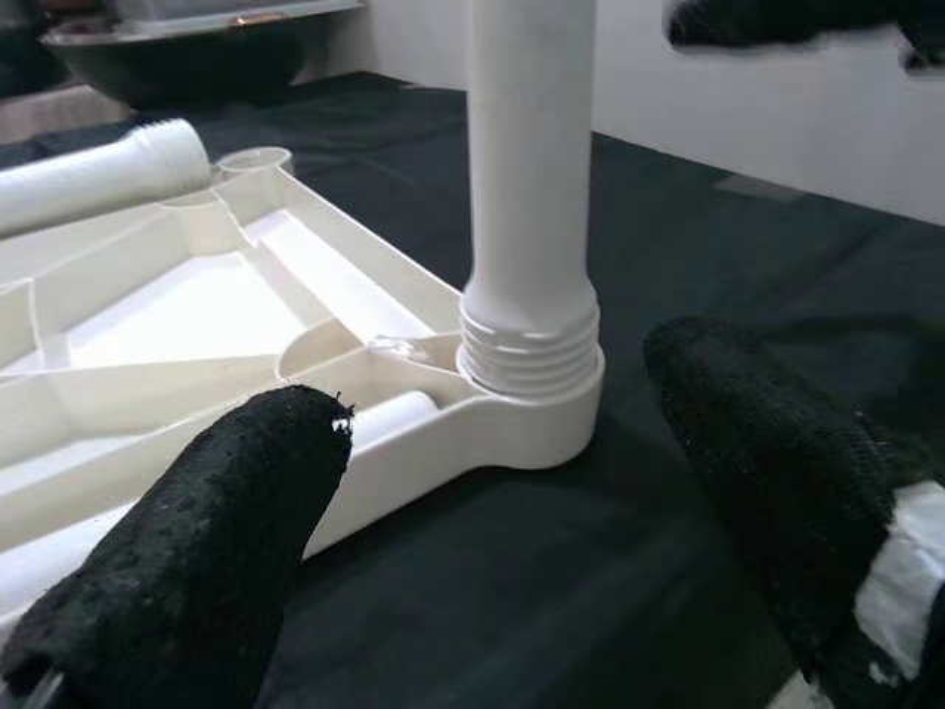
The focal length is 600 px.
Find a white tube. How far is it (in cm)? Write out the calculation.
Position in the image: (529, 302)
Endpoints: (473, 197), (586, 197)
Apparent span = 586 - 473 = 113 px
True span ≈ 3.3 cm
Depth = focal length · true span / apparent span = 600 · 3.3 / 113 = 17.5 cm
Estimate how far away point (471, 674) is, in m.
0.156
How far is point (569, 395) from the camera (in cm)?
19.5
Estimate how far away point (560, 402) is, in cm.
19.5
